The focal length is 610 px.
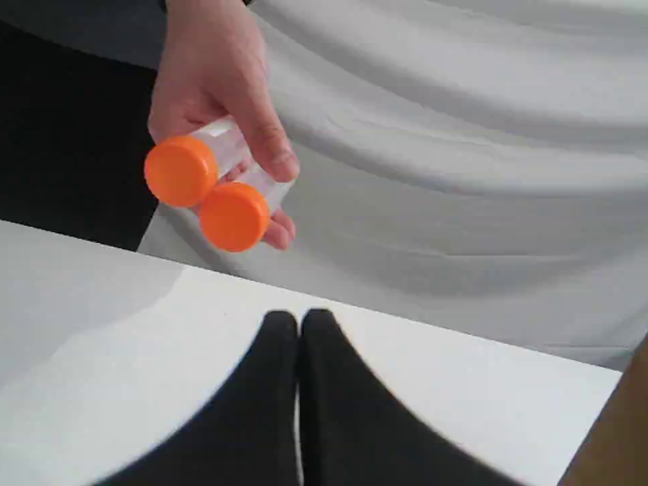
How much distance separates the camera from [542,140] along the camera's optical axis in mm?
1187

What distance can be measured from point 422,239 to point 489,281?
204 millimetres

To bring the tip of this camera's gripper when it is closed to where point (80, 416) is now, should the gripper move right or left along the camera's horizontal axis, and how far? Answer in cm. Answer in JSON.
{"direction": "left", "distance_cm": 17.1}

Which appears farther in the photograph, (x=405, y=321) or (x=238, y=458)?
(x=405, y=321)

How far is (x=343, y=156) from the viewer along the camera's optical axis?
118.2 cm

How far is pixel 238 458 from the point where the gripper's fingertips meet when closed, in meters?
0.06

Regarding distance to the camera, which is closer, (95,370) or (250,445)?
(250,445)

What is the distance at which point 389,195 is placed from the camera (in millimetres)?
1239

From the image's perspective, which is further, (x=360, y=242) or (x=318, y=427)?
(x=360, y=242)

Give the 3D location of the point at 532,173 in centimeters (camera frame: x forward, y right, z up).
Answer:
(122.7, 41.3, 13.9)

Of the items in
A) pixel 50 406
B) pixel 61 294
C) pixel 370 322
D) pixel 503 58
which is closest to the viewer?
pixel 50 406

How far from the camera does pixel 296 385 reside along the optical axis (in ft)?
0.31

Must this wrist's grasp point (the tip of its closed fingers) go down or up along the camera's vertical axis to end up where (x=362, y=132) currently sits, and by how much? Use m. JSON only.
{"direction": "up", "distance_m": 0.234}

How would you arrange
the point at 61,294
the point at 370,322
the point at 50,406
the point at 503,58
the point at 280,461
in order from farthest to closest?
1. the point at 503,58
2. the point at 370,322
3. the point at 61,294
4. the point at 50,406
5. the point at 280,461

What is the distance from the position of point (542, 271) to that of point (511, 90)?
1.532 feet

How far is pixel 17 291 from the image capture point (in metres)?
0.56

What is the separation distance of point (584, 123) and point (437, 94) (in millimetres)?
286

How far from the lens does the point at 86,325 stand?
1.795 ft

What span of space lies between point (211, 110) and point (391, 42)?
766 mm

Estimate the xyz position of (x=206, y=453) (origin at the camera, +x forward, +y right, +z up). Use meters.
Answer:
(0.069, -0.013, -0.023)

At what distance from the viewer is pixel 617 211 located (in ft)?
4.32

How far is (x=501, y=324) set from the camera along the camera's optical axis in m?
1.46

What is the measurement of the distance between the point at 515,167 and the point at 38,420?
1.01 meters

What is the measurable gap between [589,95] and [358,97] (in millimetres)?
417

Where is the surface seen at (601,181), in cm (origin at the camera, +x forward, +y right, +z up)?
(125.1, 55.5, 12.5)

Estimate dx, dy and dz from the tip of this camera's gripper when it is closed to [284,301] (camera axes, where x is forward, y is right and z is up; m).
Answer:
(0.585, -0.041, -0.045)

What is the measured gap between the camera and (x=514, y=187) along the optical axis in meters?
1.24
